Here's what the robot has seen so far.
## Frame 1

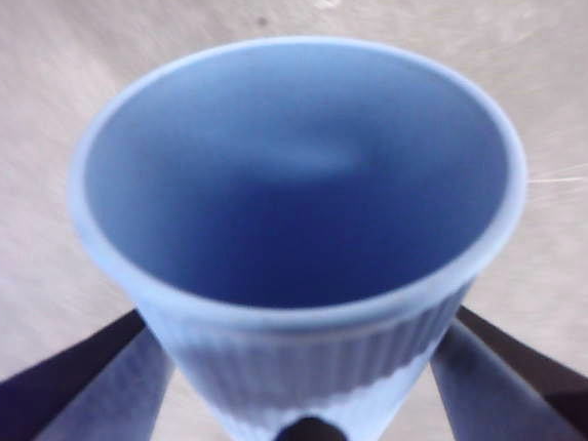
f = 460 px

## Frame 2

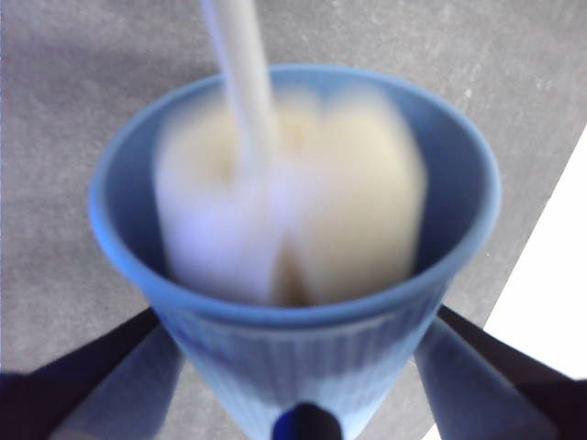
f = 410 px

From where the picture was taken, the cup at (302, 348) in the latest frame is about 7 centimetres away.
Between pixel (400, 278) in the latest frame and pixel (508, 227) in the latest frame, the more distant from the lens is pixel (508, 227) in the latest frame.
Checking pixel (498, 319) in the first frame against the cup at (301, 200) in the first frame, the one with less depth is the cup at (301, 200) in the first frame.
